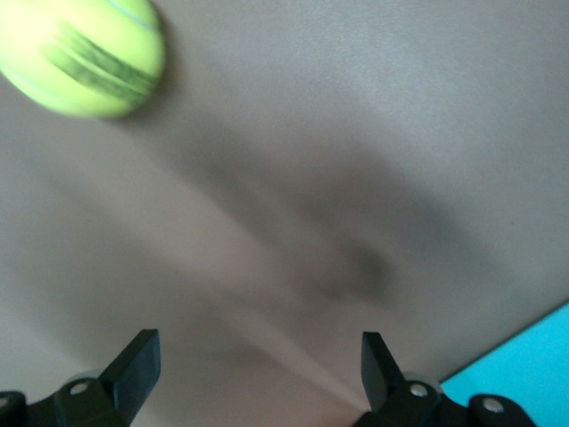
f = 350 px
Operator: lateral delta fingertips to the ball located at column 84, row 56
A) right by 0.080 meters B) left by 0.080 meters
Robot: B
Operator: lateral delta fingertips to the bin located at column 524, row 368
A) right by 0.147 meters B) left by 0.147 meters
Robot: A
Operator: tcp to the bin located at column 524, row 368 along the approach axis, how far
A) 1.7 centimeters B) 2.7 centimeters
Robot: B
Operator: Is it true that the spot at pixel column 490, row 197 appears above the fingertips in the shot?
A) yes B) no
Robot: A
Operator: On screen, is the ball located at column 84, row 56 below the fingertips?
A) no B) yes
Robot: A
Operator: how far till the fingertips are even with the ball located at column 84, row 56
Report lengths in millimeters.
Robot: 5 millimeters
